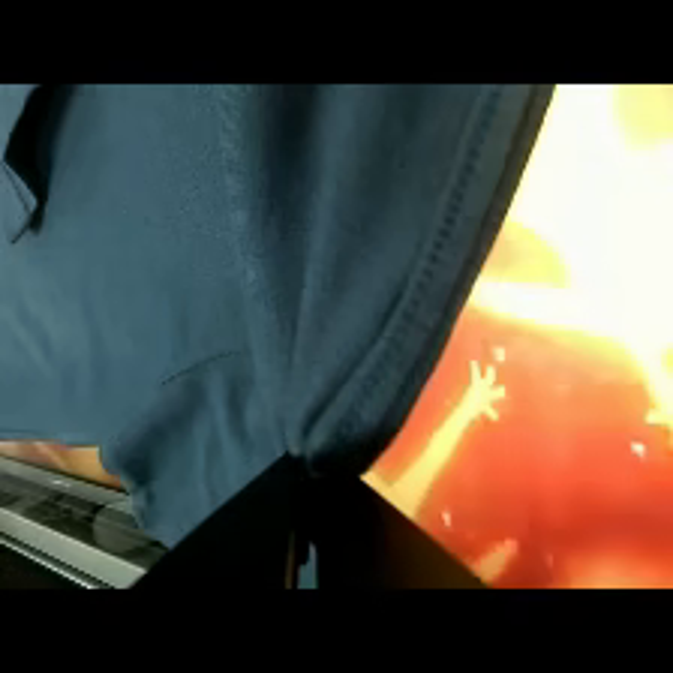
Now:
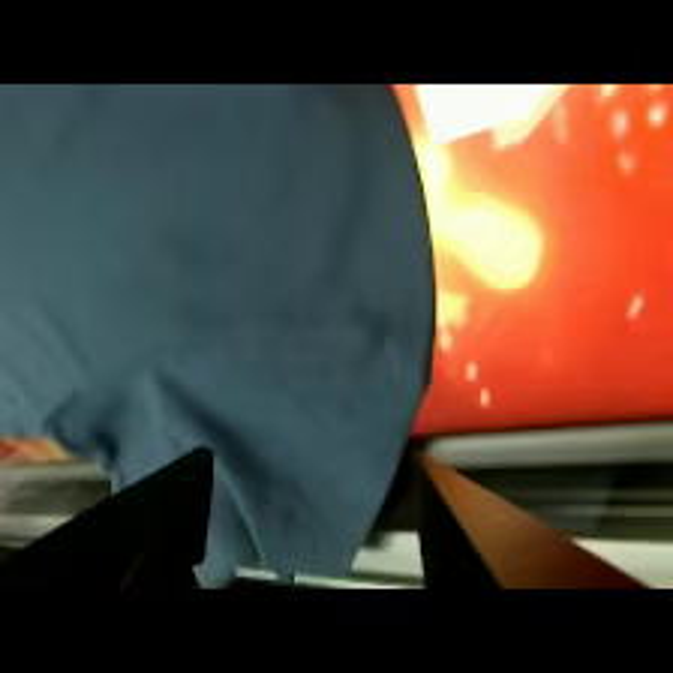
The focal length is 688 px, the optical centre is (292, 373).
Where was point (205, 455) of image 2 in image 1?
on the gripper
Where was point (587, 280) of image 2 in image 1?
out of view
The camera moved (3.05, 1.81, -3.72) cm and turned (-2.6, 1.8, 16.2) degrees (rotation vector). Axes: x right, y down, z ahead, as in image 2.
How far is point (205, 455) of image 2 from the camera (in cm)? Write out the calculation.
Match in image 1: it moves with the camera, so can't triangulate
Estimated depth ~ 16.0 cm
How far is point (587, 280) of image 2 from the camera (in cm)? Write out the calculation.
Match in image 1: out of view, so can't triangulate
Estimated depth ~ 19.2 cm
